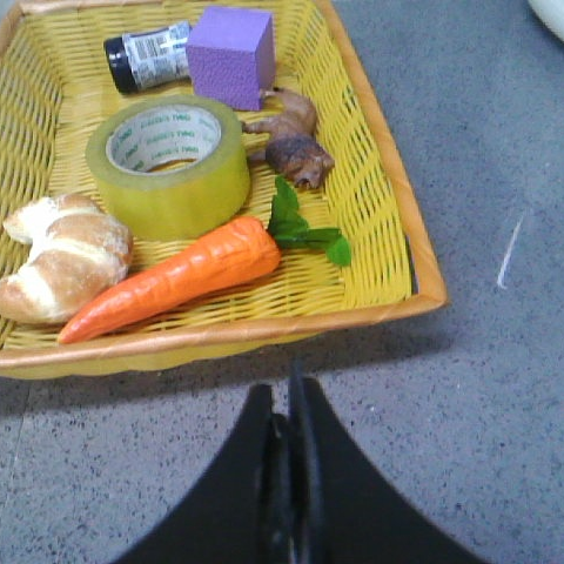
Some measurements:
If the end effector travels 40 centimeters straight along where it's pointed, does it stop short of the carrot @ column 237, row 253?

no

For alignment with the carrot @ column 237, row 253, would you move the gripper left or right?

left

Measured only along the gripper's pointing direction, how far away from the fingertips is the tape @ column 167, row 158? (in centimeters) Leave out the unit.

37.2

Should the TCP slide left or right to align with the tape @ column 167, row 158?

left

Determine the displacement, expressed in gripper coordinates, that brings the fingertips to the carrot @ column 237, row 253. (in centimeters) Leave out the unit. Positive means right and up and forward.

[-2.8, -4.6, 24.0]

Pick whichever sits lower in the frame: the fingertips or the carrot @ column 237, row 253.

the fingertips

